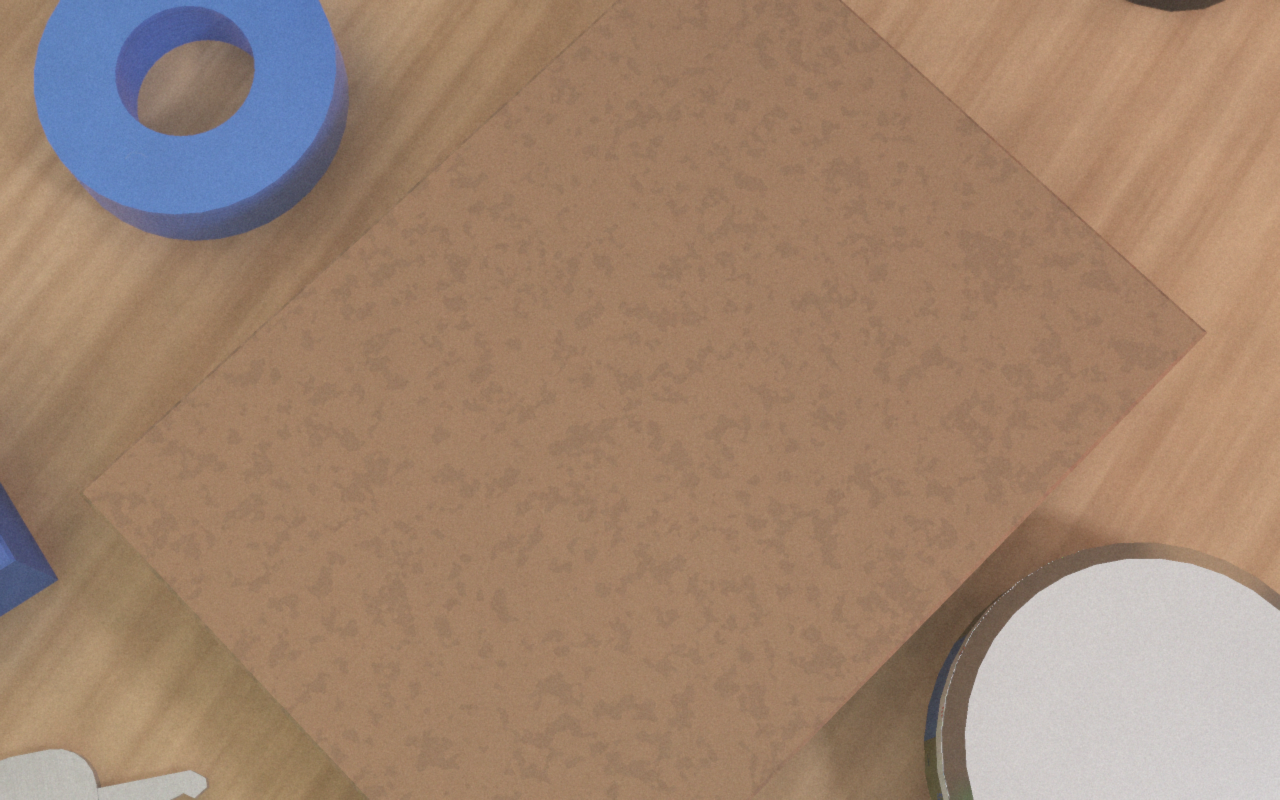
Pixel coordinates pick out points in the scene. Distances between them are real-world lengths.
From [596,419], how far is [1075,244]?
106 millimetres

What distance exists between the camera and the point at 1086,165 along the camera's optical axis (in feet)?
1.463

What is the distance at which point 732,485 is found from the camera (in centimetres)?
38.1

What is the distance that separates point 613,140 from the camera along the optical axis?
0.398 metres

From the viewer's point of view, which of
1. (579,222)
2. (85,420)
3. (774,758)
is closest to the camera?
(774,758)

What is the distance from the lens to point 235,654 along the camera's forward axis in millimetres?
374

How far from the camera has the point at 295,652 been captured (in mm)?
374

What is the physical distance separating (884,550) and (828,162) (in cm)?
8.3

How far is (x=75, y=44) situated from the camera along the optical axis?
43.4 centimetres

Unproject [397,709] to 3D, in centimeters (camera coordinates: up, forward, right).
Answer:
(-6.1, 37.1, -4.8)

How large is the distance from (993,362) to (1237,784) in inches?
3.83

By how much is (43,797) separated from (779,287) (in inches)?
7.61

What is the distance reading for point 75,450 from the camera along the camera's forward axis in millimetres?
432

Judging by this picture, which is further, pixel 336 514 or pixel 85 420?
pixel 85 420

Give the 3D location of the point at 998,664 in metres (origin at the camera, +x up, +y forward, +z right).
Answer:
(-0.054, 0.384, 0.073)

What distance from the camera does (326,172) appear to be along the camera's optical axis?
1.466ft

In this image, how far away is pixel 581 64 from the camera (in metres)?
0.402

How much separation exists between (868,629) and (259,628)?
121 millimetres

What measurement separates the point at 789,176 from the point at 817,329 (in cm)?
3.4

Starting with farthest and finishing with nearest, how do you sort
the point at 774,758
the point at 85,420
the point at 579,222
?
the point at 85,420, the point at 579,222, the point at 774,758

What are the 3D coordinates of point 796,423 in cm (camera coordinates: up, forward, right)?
(-0.5, 38.4, 3.2)

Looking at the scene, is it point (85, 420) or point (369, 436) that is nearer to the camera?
point (369, 436)

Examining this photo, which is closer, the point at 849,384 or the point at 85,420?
the point at 849,384
